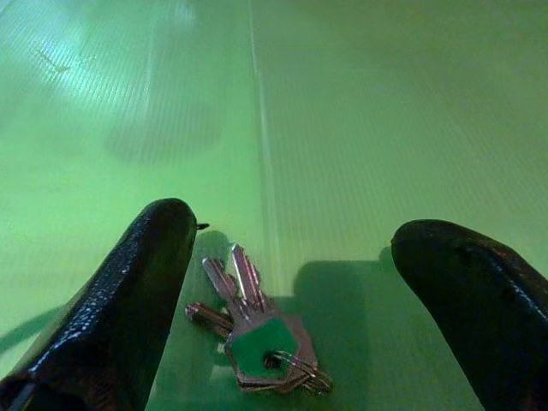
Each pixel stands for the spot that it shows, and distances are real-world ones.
How far is it from the point at [64, 222] over to the point at [289, 80]?
5.6 inches
does the point at [286, 56] sit closer to the lens than the point at [43, 128] does
Answer yes or no.
no
Depth check: is the point at [289, 80] in front of the point at [210, 328] from the camera's point of view? Answer yes or no.
no
depth of the point at [271, 349]
4.1 inches
From the camera's point of view, is the point at [64, 222] or the point at [204, 355] farther away?
the point at [64, 222]
Find the real distance, not the image one, between the point at [271, 349] and the point at [204, 355].
0.9 inches
